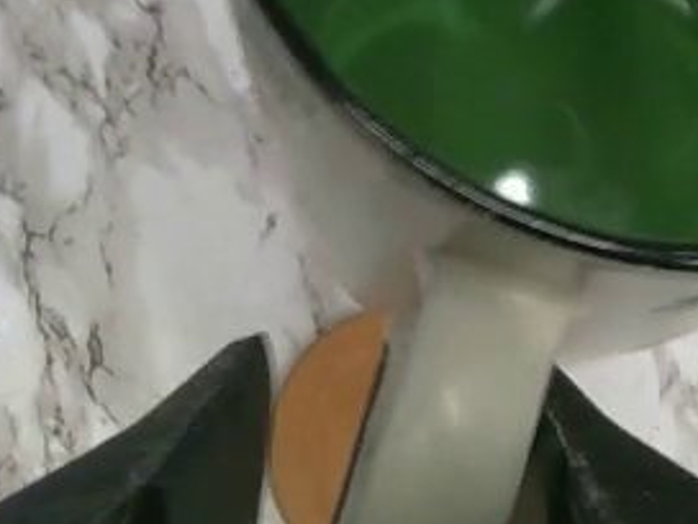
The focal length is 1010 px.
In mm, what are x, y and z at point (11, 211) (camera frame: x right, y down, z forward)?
(-109, -17, 334)

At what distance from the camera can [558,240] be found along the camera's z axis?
91 mm

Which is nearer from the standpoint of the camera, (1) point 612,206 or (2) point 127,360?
(1) point 612,206

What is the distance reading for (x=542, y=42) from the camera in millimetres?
167

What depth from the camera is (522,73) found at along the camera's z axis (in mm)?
166

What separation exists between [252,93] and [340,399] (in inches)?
4.21

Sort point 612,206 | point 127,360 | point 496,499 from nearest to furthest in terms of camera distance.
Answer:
point 496,499, point 612,206, point 127,360

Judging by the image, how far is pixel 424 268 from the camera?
0.110 m

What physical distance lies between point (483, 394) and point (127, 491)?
0.037 metres

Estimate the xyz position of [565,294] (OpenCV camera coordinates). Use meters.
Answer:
(0.022, 0.003, 0.101)

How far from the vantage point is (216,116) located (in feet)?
1.123

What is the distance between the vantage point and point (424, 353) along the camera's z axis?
0.106 metres

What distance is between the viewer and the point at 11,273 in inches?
13.03

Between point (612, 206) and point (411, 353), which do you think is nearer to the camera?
point (411, 353)

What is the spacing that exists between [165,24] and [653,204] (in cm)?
22.6

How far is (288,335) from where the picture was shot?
33.2 centimetres

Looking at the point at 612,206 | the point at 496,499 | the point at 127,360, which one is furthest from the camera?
the point at 127,360

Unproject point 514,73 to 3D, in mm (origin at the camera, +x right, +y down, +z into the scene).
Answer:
(28, -32, 166)

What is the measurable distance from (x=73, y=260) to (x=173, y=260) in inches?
1.25

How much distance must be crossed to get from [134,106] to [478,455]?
0.263 meters

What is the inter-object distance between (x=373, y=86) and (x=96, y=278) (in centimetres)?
19.3

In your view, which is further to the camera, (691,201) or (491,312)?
(691,201)

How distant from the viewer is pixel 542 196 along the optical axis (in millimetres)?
163
